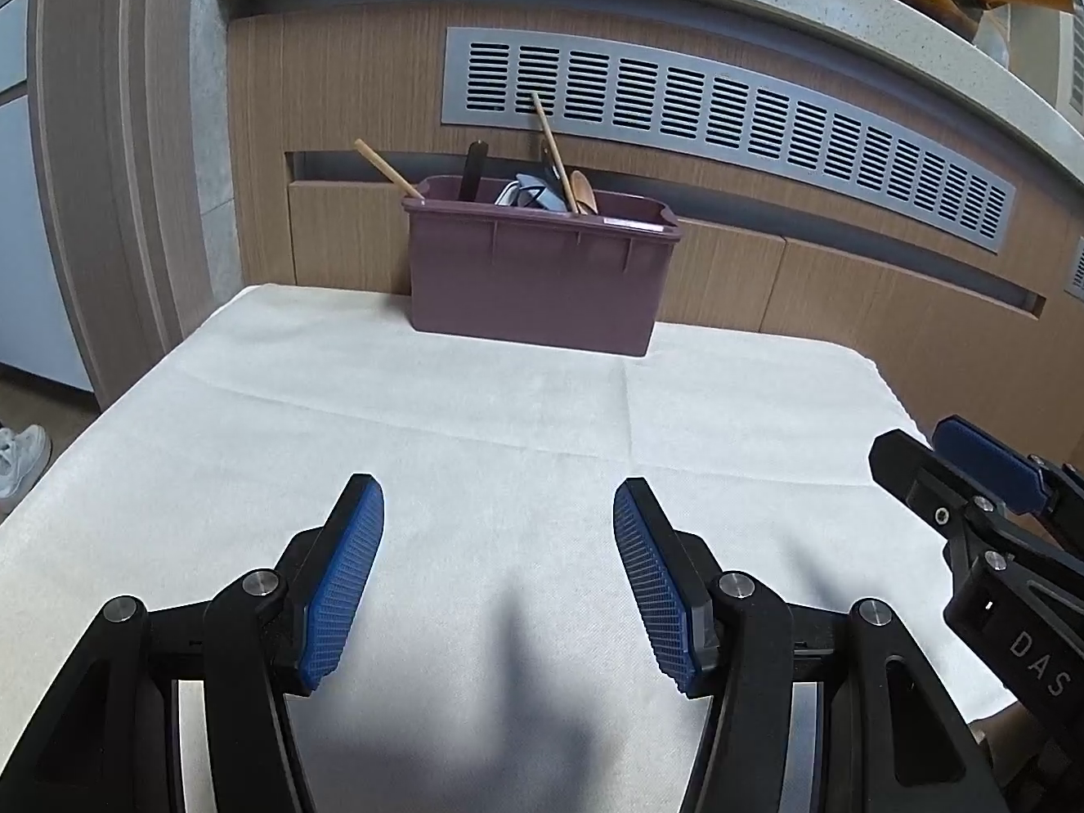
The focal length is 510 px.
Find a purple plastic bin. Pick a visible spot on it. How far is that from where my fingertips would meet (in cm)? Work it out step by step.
Where the fingertips would meet: pixel (495, 480), depth: about 13.1 cm
Purple plastic bin: pixel (532, 276), depth: about 34.3 cm
Forward = object depth - fingertip depth = 34.3 - 13.1 = 21.2 cm
Right of the fingertips: about 2.5 cm
Down from the fingertips: about -8.4 cm
Straight-line distance = sqrt(forward^2 + right^2 + down^2) = sqrt(21.2^2 + 2.5^2 + (-8.4)^2) = 22.9 cm
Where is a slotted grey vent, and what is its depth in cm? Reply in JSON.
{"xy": [614, 91], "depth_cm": 33.6}
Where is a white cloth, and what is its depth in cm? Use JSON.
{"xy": [500, 707], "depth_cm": 15.2}
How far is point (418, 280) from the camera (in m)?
0.358
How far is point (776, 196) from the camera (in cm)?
35.7
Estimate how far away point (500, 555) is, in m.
0.215
